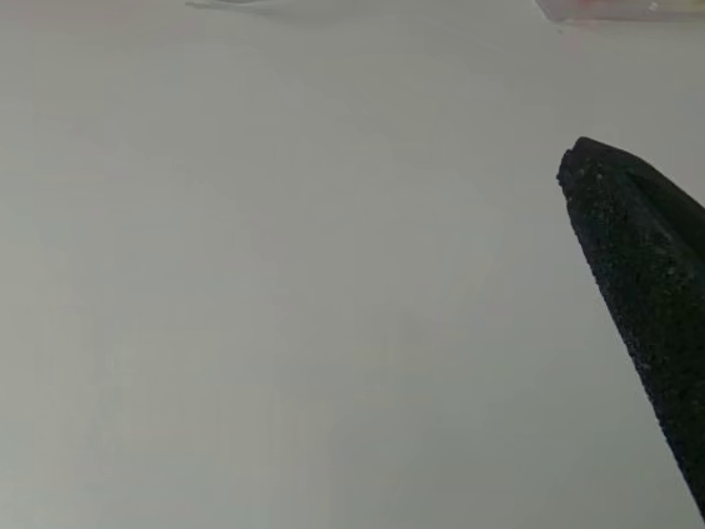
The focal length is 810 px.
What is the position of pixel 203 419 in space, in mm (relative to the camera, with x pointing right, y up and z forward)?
(-55, -56, 293)

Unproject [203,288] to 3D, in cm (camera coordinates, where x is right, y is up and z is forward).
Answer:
(-6.2, -1.0, 33.0)

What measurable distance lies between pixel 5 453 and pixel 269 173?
176 mm

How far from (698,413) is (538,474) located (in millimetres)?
217

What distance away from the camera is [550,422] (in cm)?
32.1

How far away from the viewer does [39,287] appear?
0.316 meters

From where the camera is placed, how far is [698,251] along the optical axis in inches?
4.03

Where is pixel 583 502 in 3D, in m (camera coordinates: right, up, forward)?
(0.075, -0.079, 0.302)

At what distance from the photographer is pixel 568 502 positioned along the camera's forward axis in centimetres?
30.1

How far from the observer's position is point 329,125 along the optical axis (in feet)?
1.344

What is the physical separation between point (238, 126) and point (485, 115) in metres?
0.129

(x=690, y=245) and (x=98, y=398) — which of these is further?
(x=98, y=398)

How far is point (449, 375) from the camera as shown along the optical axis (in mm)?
325

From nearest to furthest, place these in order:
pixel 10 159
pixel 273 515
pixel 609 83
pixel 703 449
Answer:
pixel 703 449 < pixel 273 515 < pixel 10 159 < pixel 609 83

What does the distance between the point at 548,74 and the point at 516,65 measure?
1.7 centimetres

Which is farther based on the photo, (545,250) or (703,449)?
(545,250)

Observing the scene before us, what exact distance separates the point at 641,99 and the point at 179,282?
275 millimetres

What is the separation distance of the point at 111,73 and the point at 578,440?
0.280m

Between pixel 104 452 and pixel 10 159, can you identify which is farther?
pixel 10 159

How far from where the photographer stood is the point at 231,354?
0.313m

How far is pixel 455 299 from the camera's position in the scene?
0.350 m

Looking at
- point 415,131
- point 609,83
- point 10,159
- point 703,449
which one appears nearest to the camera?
point 703,449

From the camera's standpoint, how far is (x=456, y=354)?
0.332m
